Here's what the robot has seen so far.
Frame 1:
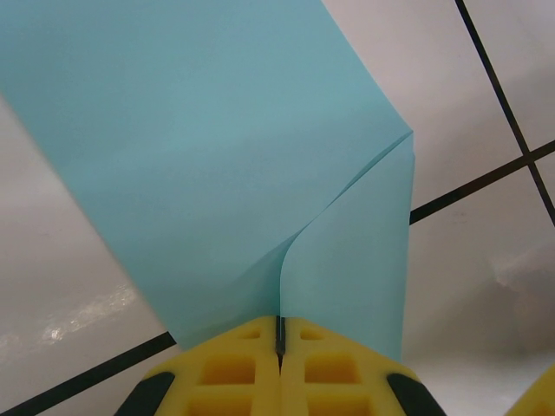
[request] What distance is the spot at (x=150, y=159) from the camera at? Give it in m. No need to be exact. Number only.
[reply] 0.09
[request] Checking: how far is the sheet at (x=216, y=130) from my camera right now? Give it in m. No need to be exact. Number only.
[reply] 0.10
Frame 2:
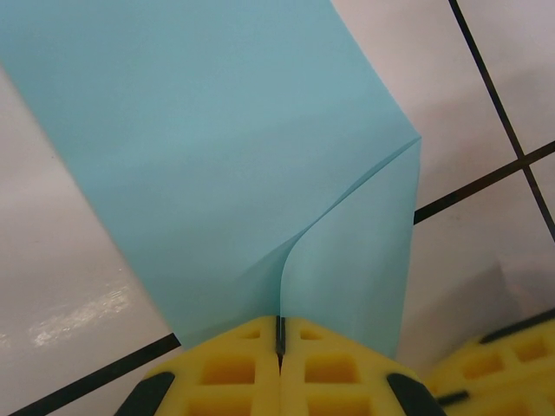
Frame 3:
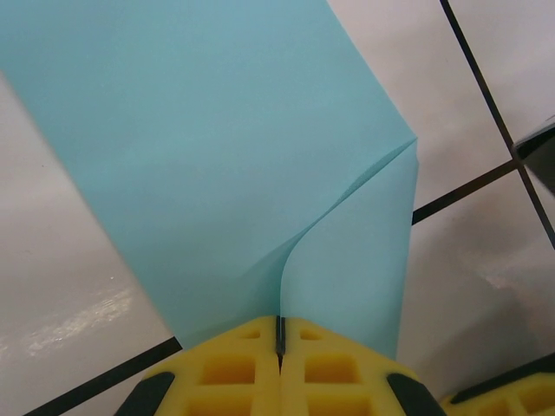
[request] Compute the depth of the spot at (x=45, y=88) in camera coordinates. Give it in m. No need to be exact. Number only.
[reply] 0.09
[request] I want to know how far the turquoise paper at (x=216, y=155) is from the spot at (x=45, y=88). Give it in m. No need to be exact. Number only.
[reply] 0.05
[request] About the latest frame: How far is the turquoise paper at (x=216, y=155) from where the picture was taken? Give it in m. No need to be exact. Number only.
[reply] 0.10
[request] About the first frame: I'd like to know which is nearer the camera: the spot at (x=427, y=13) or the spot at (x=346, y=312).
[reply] spot at (x=346, y=312)
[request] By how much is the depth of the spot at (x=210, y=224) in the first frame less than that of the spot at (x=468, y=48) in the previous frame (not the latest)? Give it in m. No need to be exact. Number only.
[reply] 0.03
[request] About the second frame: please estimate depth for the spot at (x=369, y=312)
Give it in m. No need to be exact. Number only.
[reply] 0.10
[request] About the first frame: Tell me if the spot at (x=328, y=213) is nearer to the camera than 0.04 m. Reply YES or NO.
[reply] NO
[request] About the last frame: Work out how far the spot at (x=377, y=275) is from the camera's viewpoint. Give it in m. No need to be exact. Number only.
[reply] 0.11
